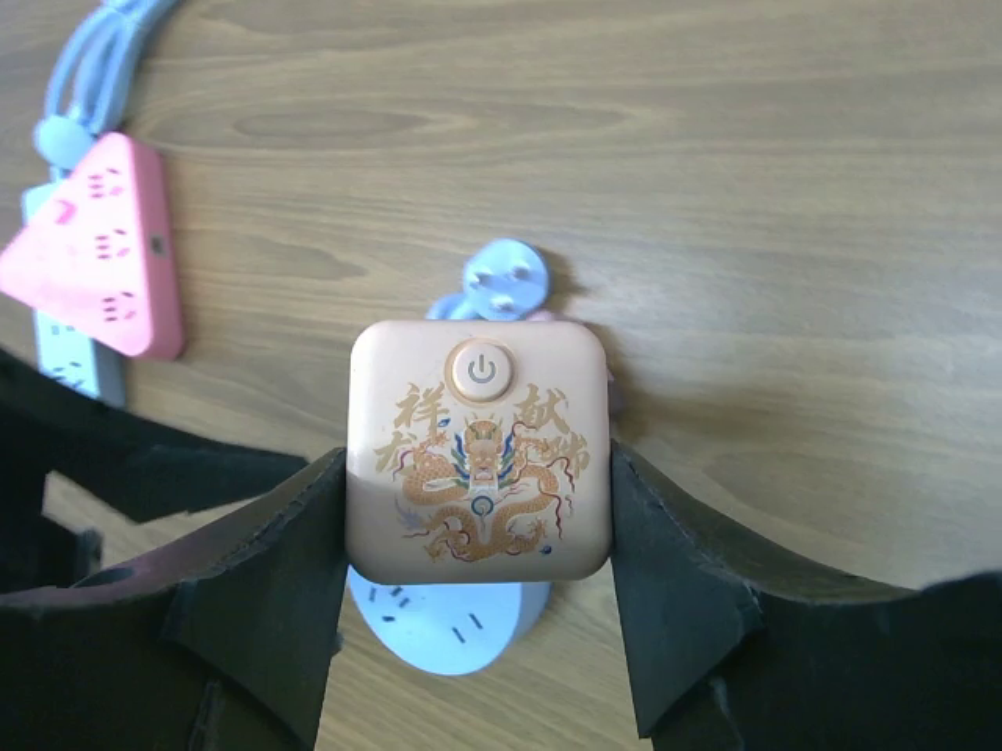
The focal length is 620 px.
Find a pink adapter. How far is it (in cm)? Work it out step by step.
Location: (91, 258)
Endpoints: (78, 327), (160, 165)
Size in the image = √((160 − 78)² + (327 − 165)²) = 182 px
Real size ≈ 12.0 cm
Distance = focal length × real size ÷ size in the image = 620 × 12.0 ÷ 182 = 40.9 cm
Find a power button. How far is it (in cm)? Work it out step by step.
Location: (481, 366)
Endpoints: (451, 362), (509, 381)
Size in the image = √((509 − 451)² + (381 − 362)²) = 61 px
Real size ≈ 1.2 cm
Distance = focal length × real size ÷ size in the image = 620 × 1.2 ÷ 61 = 12.2 cm
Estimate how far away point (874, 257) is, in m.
0.214
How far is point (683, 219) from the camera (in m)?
0.247
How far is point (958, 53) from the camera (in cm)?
20.1
